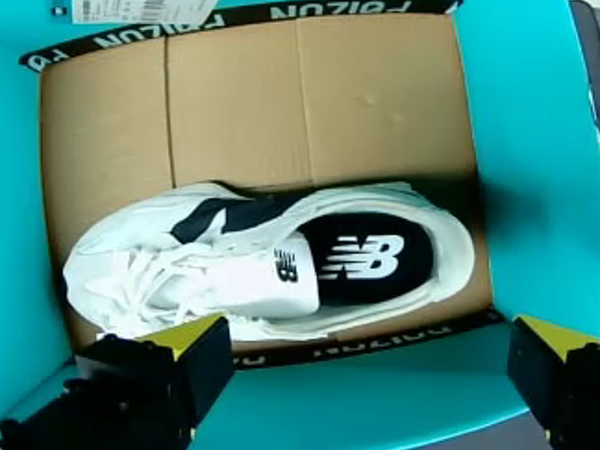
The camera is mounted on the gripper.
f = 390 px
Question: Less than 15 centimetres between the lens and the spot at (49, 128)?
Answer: nope

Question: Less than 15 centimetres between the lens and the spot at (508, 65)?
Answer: nope

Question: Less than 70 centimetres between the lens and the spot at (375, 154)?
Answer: yep

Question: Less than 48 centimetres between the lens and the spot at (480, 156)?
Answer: yep

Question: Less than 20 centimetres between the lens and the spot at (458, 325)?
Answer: nope

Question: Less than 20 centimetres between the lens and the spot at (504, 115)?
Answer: nope

